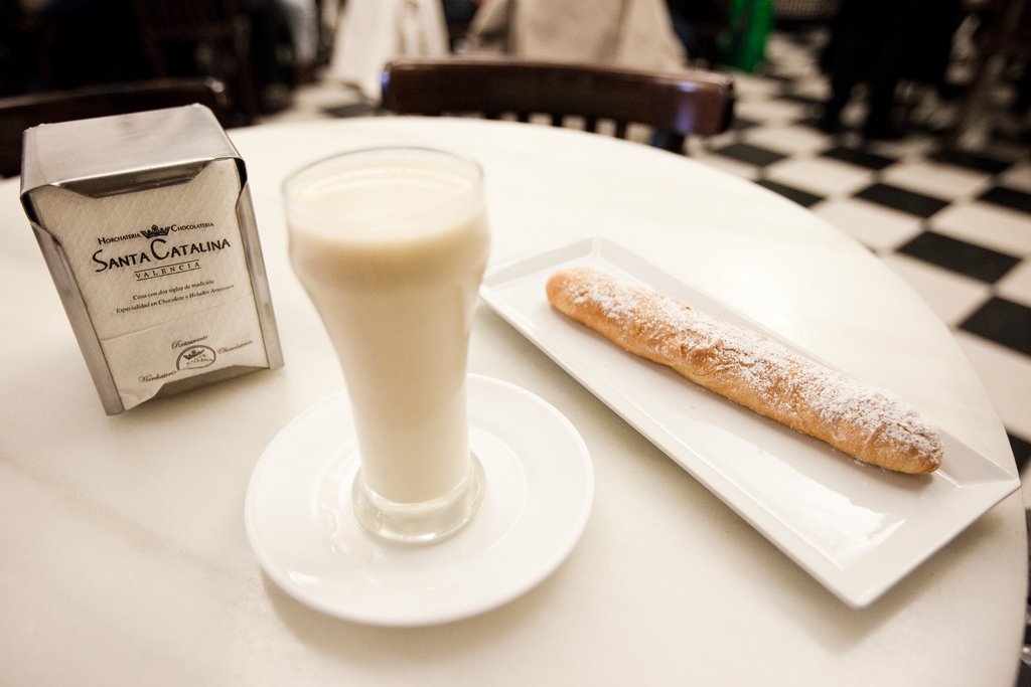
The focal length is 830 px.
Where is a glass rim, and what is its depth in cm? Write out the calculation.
Position in the image: (383, 152)
Opposite edges: (284, 178), (475, 160)
Size in pixels = √((475 - 284)² + (178 - 160)²) = 192 px
Real size ≈ 7.2 cm
Distance = focal length · real size / size in pixels = 830 · 7.2 / 192 = 31.1 cm
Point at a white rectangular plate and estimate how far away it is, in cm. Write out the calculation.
Position in the image: (748, 445)
Opposite edges: (488, 276), (930, 552)
Size in pixels = √((930 - 488)² + (552 - 276)²) = 521 px
Real size ≈ 22.9 cm
Distance = focal length · real size / size in pixels = 830 · 22.9 / 521 = 36.5 cm
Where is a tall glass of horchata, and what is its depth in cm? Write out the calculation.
Position in the image: (398, 324)
Opposite edges: (377, 151), (426, 540)
Size in pixels = √((426 - 377)² + (540 - 151)²) = 392 px
Real size ≈ 15.2 cm
Distance = focal length · real size / size in pixels = 830 · 15.2 / 392 = 32.2 cm
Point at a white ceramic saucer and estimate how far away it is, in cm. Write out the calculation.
Position in the image: (442, 569)
Opposite edges: (251, 539), (591, 489)
Size in pixels = √((591 - 251)² + (539 - 489)²) = 344 px
Real size ≈ 14.0 cm
Distance = focal length · real size / size in pixels = 830 · 14.0 / 344 = 33.8 cm
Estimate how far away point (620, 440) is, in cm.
39.4
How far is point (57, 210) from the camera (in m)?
0.336
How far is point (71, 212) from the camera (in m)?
0.340
